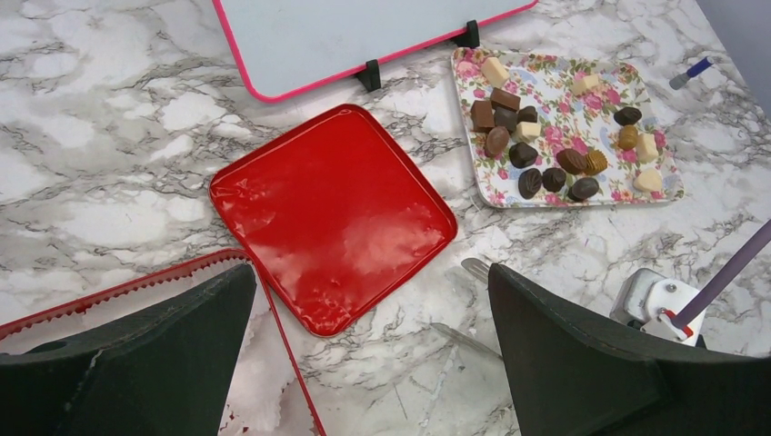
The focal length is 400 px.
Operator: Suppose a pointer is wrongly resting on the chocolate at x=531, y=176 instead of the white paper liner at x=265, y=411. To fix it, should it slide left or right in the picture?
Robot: Left
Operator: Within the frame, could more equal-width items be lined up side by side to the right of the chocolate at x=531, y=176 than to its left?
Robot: No
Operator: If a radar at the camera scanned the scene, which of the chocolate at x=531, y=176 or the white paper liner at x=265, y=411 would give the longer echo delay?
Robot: The chocolate
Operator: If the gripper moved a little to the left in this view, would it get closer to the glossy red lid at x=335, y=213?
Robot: Yes
